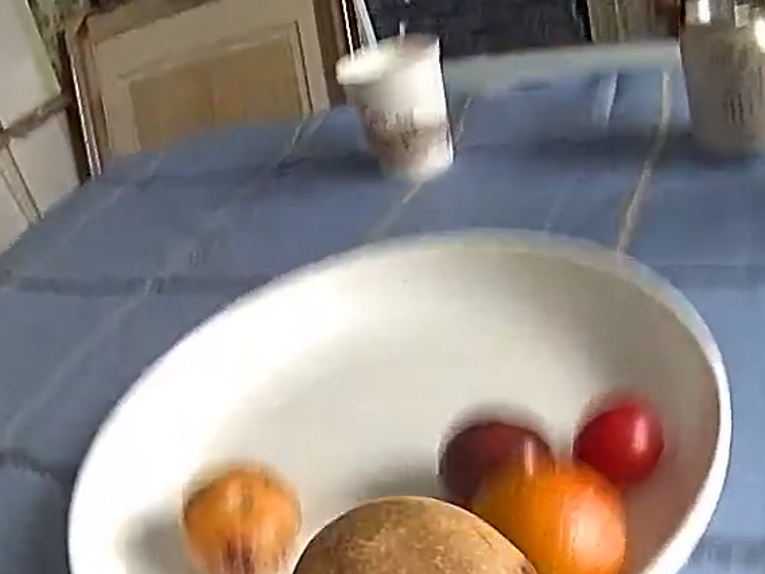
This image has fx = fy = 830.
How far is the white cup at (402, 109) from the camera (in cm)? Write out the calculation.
True span ≈ 6.1 cm
Opposite edges: (358, 116), (447, 102)
Span in the image = √((447 − 358)² + (116 − 102)²) = 90 px
Distance = focal length × true span / span in the image = 830 × 6.1 / 90 = 56.3 cm
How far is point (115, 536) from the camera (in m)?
0.31
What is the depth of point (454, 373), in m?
0.36
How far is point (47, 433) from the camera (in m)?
0.43
